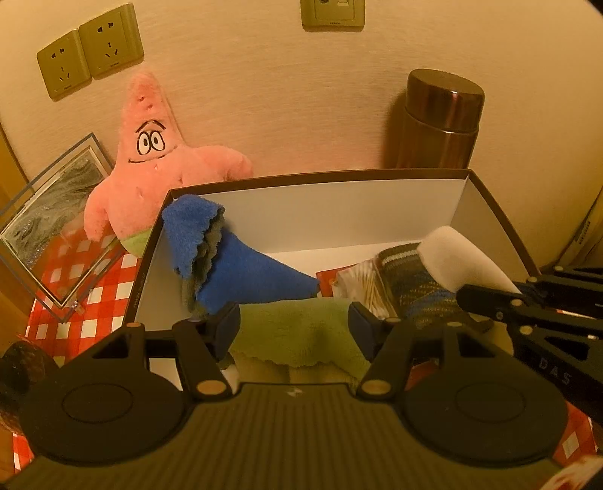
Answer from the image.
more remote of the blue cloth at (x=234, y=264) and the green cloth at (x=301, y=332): the blue cloth
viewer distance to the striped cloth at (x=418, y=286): 28 centimeters
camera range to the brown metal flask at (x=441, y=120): 29 centimeters
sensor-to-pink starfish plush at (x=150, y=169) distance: 29 centimeters
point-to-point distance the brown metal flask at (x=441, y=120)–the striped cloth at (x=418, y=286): 20 centimeters
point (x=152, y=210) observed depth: 29 centimeters
